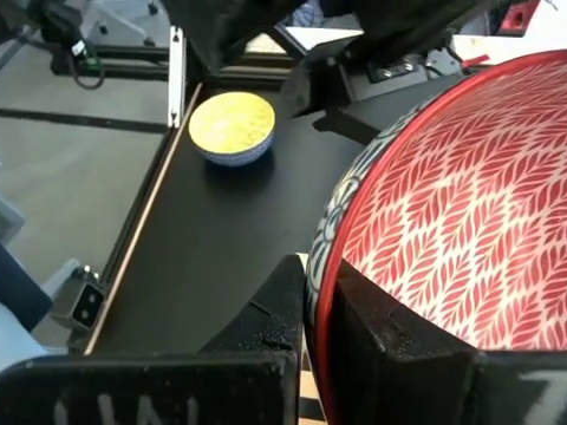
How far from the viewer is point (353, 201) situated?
0.278ft

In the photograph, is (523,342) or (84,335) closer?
(523,342)

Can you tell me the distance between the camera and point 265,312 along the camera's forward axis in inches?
2.82

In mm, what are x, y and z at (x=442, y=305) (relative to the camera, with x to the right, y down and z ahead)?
(55, 32, 132)

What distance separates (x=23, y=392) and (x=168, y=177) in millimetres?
526

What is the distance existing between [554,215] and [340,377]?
103 mm

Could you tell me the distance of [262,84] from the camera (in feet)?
2.055

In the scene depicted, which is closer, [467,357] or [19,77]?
[467,357]

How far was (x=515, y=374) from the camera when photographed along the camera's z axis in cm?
3.6

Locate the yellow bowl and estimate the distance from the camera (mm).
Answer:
(233, 128), 548 mm

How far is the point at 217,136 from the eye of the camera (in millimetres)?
544

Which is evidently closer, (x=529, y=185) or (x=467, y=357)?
(x=467, y=357)

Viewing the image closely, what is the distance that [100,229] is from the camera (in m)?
1.376

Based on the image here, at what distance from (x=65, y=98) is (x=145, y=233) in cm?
166.4

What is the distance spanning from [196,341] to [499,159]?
368 millimetres

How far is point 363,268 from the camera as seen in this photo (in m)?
0.118

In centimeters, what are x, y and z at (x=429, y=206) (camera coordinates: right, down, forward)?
(4.7, -0.2, 12.2)

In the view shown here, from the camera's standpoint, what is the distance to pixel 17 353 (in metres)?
0.680
